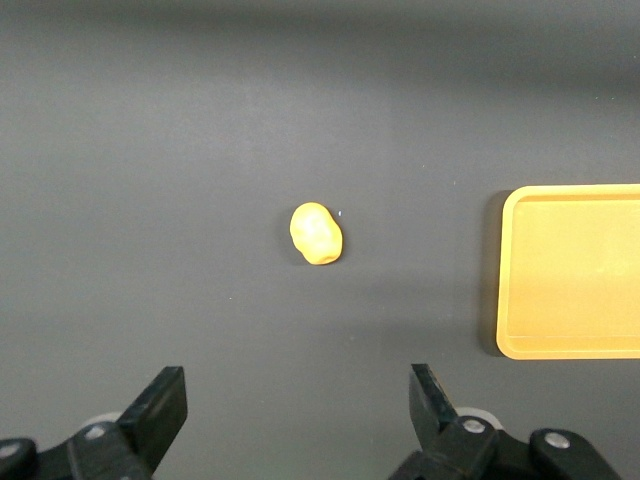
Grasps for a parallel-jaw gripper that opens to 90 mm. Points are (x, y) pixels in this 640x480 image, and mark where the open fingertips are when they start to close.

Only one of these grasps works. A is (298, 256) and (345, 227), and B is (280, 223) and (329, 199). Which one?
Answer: A

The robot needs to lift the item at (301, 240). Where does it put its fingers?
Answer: [[291, 248], [340, 218]]

